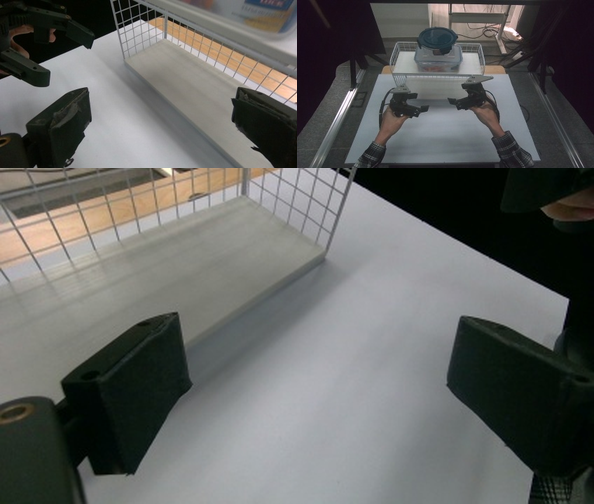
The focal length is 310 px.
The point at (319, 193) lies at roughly 51 cm from the camera.
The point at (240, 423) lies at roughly 25 cm from the camera.
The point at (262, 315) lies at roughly 32 cm from the camera.
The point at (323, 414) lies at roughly 27 cm from the camera.
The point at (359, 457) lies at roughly 25 cm from the camera.
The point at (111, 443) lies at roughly 7 cm from the camera.
